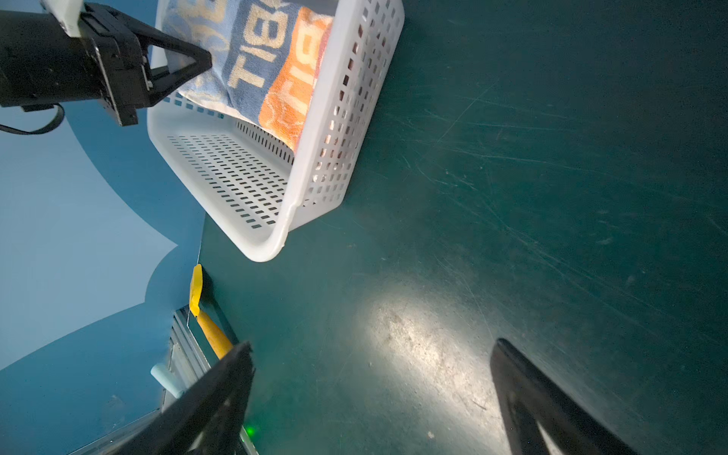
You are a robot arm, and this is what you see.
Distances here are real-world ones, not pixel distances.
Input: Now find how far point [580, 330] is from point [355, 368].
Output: I'd say 20.8 centimetres.
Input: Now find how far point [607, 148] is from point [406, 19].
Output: I'd say 19.0 centimetres.
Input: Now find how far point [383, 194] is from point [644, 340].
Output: I'd say 20.0 centimetres.
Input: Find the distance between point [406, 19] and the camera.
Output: I'd say 23.8 centimetres.
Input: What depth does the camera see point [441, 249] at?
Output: Maybe 22.1 centimetres.
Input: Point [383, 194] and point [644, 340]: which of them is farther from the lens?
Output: Point [383, 194] is deeper.
